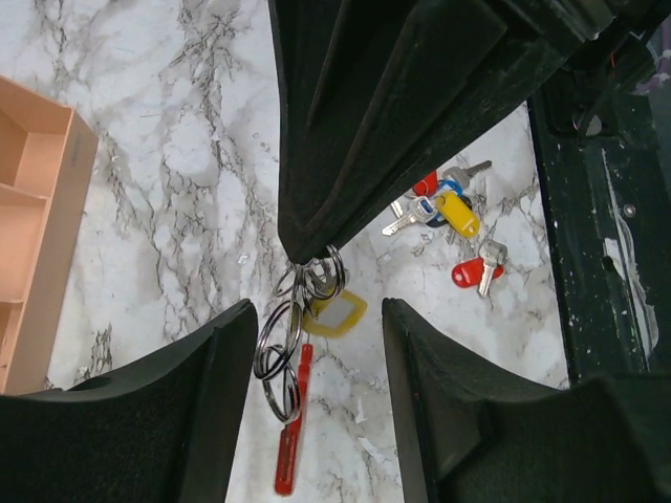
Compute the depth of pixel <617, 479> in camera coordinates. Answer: 3.1 centimetres
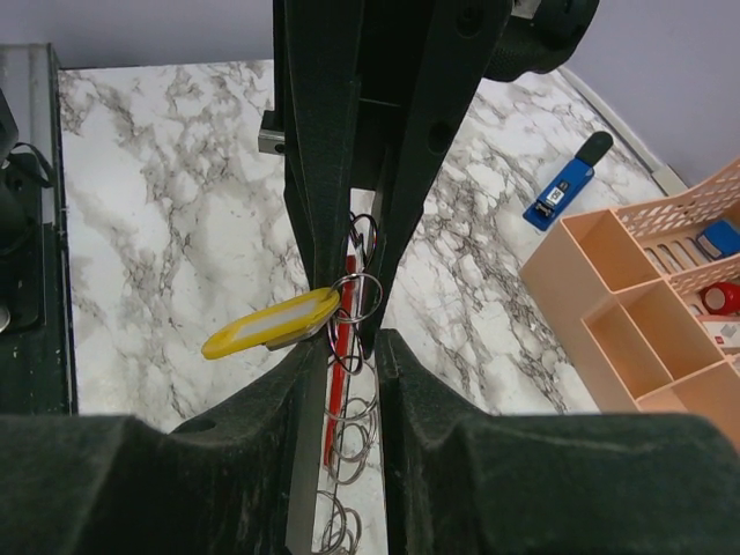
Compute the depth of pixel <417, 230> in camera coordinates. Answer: 49.1 centimetres
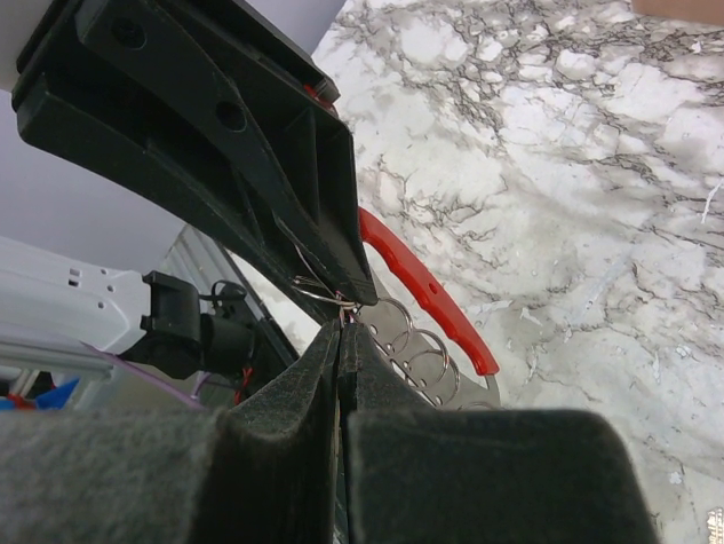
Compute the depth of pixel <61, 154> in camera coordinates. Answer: 13.9 centimetres
